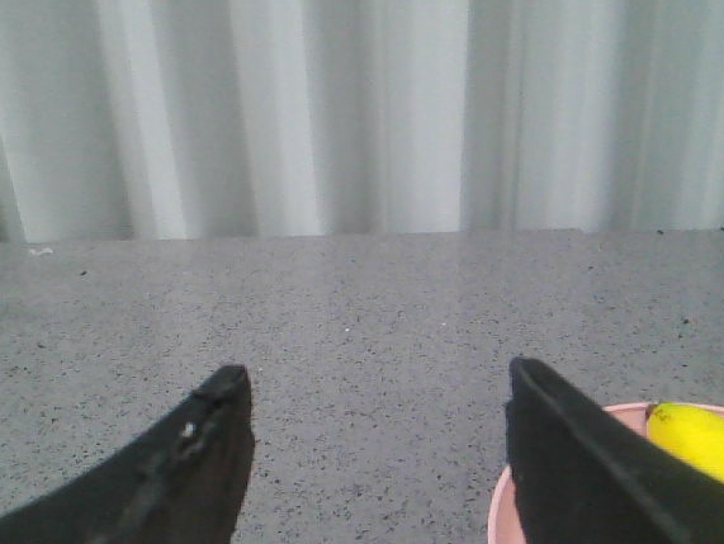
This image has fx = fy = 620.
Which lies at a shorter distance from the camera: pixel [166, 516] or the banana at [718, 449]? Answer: Pixel [166, 516].
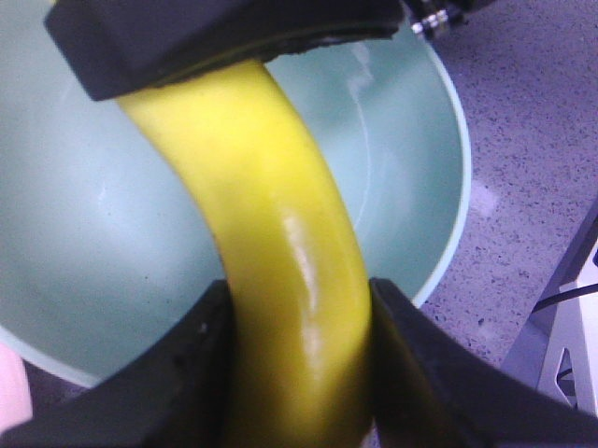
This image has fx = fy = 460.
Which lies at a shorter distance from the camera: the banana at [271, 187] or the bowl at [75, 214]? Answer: The banana.
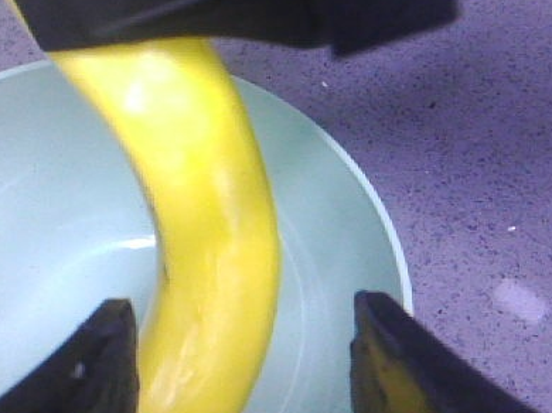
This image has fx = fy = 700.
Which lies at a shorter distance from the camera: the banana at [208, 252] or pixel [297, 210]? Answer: The banana at [208, 252].
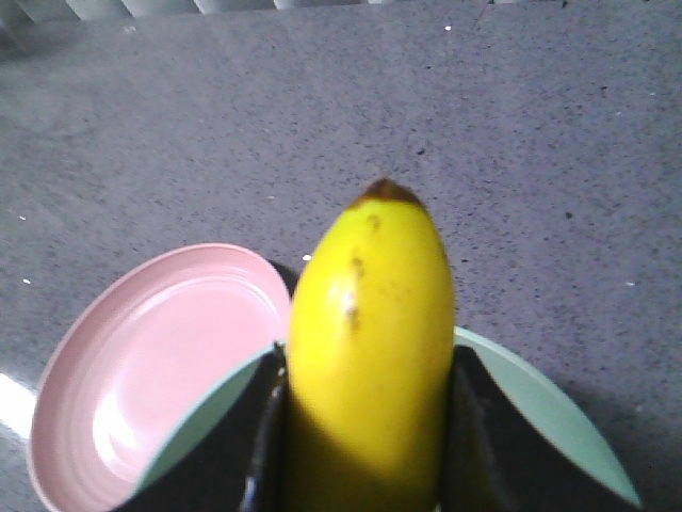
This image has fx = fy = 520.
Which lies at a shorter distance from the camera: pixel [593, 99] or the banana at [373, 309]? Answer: The banana at [373, 309].
